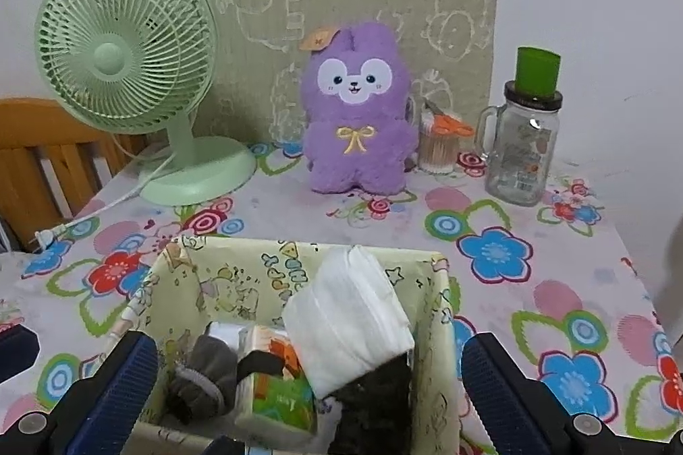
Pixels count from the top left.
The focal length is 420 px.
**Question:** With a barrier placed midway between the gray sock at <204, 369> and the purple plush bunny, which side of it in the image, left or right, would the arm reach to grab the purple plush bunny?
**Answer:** right

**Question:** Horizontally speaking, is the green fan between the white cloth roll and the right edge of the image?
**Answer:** no

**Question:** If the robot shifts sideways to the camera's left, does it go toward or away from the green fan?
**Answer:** toward

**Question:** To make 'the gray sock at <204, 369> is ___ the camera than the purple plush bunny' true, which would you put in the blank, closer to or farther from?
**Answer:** closer to

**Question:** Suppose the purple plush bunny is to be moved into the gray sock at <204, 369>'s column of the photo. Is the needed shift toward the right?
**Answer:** no

